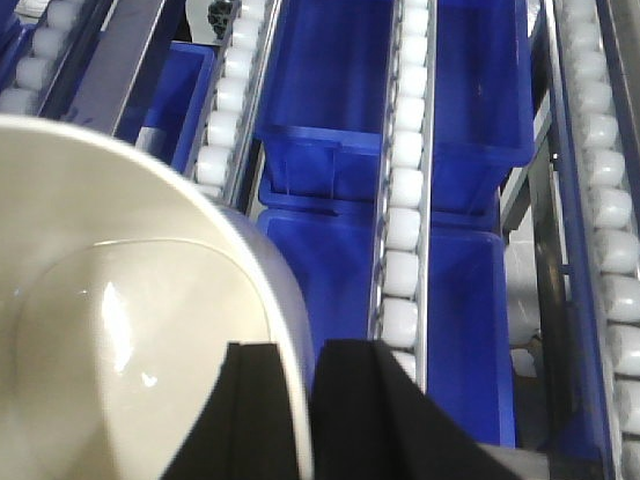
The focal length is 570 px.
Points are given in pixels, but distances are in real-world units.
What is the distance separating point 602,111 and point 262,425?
18.92 inches

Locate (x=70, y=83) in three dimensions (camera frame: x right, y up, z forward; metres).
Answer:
(-0.206, 0.129, 0.467)

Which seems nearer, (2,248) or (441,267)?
(2,248)

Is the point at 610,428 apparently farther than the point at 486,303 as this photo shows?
No

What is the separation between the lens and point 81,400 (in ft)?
0.560

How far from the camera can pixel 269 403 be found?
0.094m

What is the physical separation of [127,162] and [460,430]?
83 mm

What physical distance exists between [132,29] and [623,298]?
41.7cm

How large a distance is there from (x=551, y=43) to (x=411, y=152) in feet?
0.739

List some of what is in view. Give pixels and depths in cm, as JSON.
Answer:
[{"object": "white bin", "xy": [86, 316], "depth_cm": 17.3}]

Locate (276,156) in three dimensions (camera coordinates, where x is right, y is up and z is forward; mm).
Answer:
(-60, 113, 773)

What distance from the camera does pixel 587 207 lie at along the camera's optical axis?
43.2cm

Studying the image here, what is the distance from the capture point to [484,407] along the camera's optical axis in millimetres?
767

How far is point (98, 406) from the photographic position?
0.171 metres

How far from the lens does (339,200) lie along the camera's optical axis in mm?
856

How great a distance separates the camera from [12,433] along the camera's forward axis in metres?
0.165

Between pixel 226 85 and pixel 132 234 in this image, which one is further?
pixel 226 85

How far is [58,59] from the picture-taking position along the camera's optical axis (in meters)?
0.471
